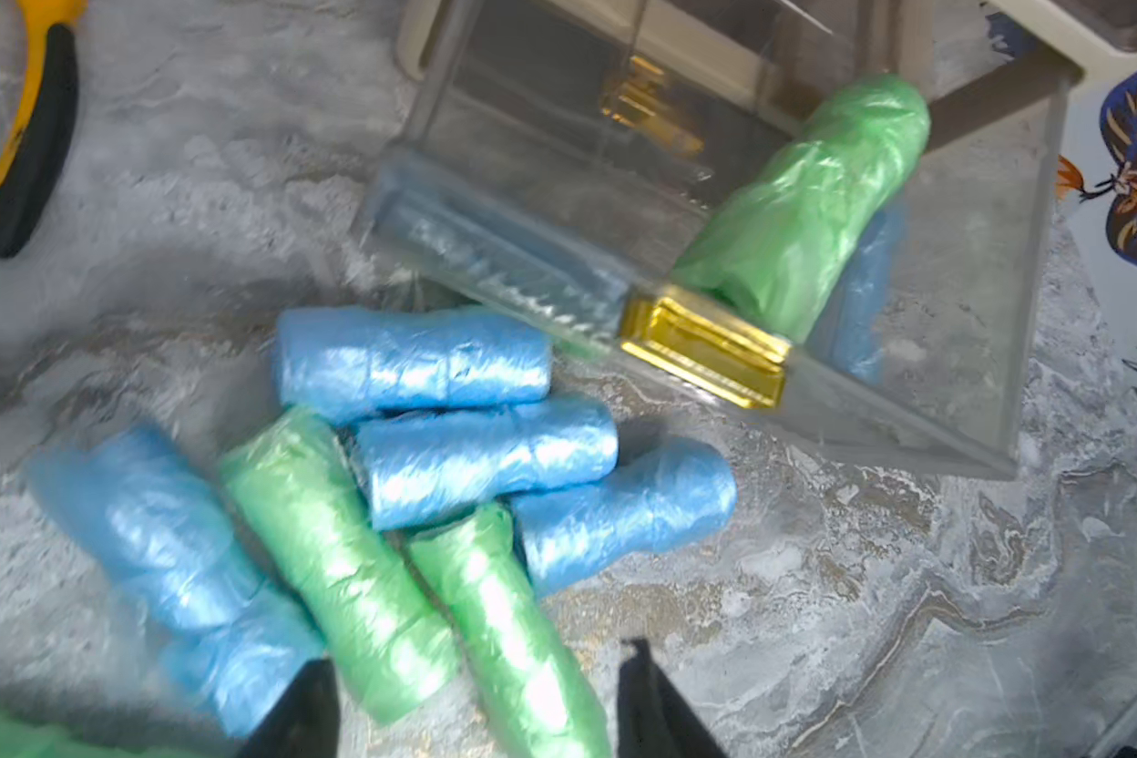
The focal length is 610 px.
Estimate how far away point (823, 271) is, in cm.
17.5
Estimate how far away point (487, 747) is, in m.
0.244
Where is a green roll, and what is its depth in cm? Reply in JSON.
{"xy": [541, 703], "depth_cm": 21.9}
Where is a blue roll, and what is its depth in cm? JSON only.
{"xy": [433, 460], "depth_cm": 21.8}
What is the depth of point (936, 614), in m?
0.336
